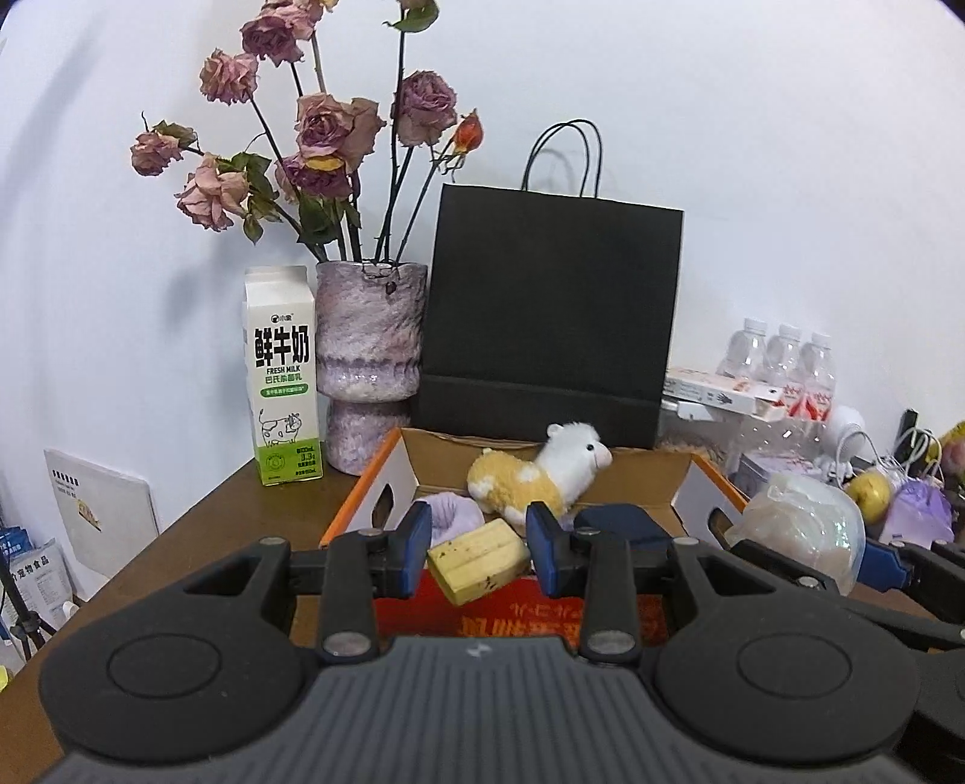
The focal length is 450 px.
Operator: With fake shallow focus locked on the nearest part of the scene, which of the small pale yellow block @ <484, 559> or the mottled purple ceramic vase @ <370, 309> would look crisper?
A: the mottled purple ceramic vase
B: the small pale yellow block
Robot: B
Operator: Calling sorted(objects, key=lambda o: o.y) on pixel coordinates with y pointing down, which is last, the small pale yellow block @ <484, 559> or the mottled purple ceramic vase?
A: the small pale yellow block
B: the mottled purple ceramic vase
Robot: A
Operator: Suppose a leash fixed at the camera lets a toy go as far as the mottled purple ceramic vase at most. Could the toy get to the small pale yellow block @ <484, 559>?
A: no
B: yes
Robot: B
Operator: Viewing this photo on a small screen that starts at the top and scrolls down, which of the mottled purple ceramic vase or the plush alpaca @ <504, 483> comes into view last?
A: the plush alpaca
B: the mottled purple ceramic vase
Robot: A
